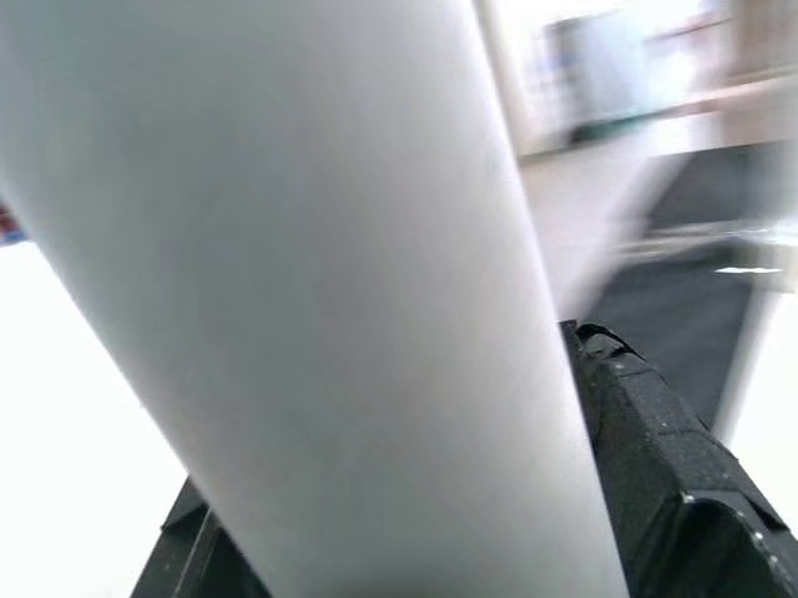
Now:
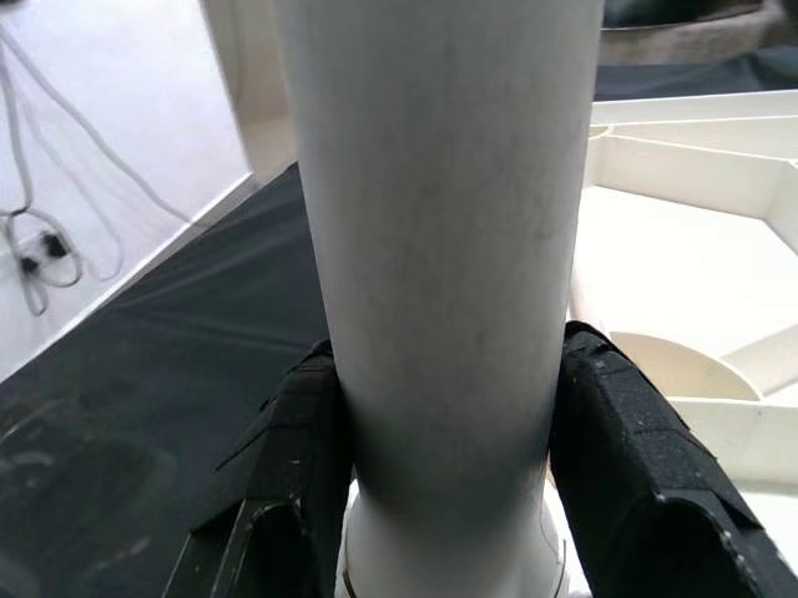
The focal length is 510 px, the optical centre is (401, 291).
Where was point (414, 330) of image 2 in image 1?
moved
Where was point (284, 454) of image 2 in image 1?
on the gripper
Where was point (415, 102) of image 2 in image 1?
moved
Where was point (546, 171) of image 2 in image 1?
moved
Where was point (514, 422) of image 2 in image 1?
on the gripper
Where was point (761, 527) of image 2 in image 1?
on the gripper
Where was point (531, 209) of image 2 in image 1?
moved
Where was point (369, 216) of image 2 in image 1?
moved
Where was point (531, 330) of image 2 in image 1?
moved
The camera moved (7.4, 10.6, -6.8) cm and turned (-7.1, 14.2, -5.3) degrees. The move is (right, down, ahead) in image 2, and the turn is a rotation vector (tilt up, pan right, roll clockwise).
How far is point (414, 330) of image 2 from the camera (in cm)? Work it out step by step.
In image 1: it moved, so can't triangulate
Depth ≈ 6.3 cm
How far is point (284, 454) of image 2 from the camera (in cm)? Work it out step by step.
In image 1: it moves with the camera, so can't triangulate
Depth ≈ 6.7 cm
